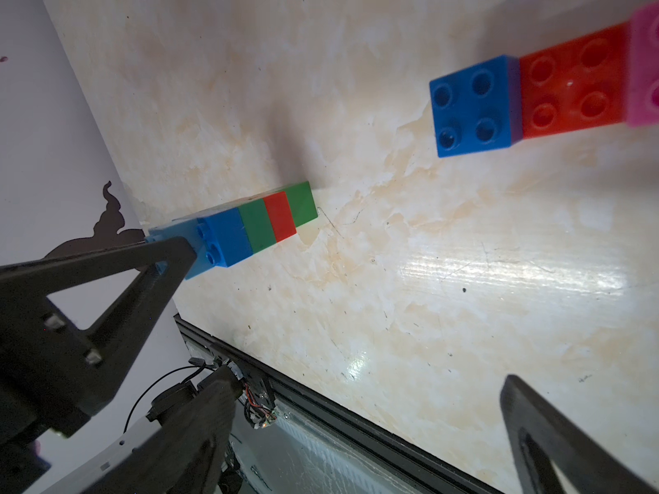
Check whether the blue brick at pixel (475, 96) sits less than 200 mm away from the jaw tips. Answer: yep
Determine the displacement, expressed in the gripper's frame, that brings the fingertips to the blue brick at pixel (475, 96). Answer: right 42 mm; up 86 mm; forward 57 mm
